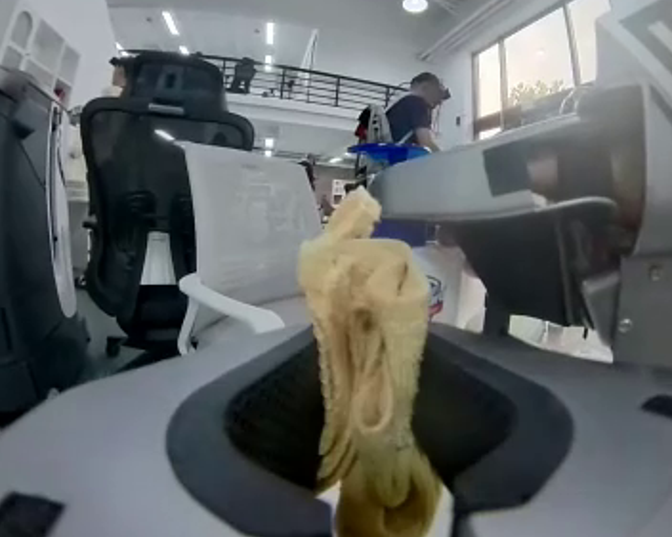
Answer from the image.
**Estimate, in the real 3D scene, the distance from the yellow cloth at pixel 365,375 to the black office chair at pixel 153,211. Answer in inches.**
Approximately 35.7 in

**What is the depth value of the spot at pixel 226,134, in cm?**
Approximately 77.9 cm

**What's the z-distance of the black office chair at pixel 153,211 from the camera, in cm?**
Approximately 78.5 cm

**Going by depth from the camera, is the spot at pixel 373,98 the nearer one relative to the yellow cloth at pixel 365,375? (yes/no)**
No

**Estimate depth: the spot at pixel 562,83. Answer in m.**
Approximately 3.034 m

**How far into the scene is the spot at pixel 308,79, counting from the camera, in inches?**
Approximately 197.1 in

